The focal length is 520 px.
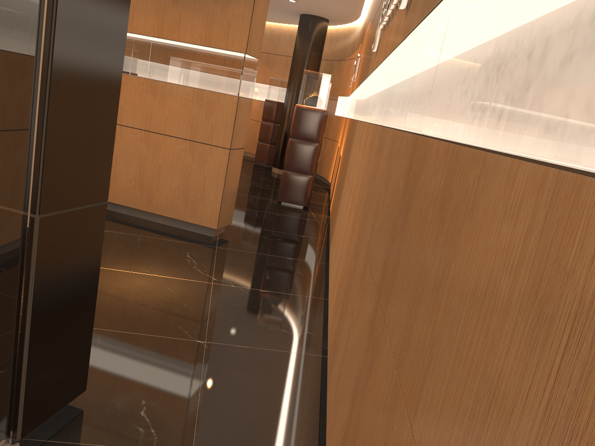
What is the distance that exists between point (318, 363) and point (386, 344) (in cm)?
186

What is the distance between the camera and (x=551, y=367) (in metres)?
0.50

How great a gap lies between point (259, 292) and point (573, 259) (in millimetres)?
3650

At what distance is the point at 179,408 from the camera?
95.0 inches

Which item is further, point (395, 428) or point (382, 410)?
point (382, 410)

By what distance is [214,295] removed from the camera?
3.82 m

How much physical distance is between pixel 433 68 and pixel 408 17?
1005 mm

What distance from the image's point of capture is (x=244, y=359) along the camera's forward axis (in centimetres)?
298

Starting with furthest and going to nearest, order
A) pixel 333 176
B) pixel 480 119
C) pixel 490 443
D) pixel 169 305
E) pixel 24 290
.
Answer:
1. pixel 333 176
2. pixel 169 305
3. pixel 24 290
4. pixel 480 119
5. pixel 490 443

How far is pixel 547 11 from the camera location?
706 millimetres

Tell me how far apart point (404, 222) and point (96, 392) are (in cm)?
177

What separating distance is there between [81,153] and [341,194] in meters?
3.54

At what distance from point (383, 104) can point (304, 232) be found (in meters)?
3.67

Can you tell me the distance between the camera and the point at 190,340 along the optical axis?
10.1 ft

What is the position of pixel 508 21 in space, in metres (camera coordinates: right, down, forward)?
(0.36, -0.34, 0.87)

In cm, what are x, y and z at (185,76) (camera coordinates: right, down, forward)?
(-110, -144, 508)

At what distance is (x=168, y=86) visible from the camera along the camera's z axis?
16.8 ft

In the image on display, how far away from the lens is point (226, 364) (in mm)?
2882

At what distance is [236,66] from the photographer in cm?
493

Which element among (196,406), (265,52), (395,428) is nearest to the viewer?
(395,428)

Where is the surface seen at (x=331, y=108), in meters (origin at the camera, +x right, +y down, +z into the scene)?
(0.74, -2.50, 11.23)

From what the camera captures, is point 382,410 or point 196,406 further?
point 196,406

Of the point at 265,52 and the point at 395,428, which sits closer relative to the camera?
the point at 395,428
